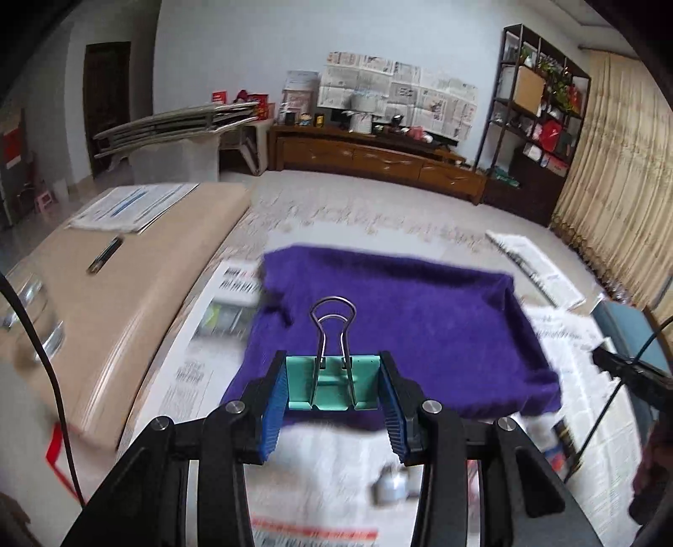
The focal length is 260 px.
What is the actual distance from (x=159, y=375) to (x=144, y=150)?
142.4cm

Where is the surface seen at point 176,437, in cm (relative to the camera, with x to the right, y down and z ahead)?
(-4.9, 4.5, 6.1)

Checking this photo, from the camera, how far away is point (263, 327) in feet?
0.75

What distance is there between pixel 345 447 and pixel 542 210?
116.80 inches

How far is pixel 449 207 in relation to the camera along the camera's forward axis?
5.819 feet

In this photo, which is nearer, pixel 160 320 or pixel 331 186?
pixel 160 320

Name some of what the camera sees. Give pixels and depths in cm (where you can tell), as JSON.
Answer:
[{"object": "beige side table", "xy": [105, 303]}, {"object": "teal seat", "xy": [627, 328]}, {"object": "purple towel", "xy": [421, 333], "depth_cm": 28.6}, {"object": "green binder clip", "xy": [333, 384], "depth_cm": 10.8}]

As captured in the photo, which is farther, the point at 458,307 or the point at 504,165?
the point at 504,165

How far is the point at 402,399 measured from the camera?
7.9cm

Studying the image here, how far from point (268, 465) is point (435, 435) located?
0.17m

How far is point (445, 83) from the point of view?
1401mm

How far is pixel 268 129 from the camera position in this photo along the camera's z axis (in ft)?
5.53

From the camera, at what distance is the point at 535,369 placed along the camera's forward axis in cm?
24.1

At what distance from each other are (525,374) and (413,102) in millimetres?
2117

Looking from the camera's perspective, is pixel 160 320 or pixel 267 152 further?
pixel 267 152

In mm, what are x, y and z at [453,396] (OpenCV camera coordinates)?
(105, 90, 195)

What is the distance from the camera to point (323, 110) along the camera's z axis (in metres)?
1.74

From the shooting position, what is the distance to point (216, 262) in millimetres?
347
